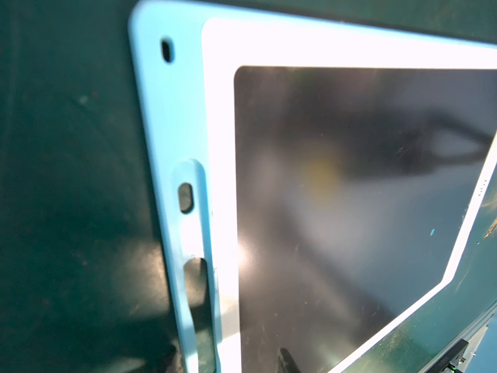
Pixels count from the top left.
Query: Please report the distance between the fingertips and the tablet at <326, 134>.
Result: 8.5 centimeters
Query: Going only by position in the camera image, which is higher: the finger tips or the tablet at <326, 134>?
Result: the tablet at <326, 134>
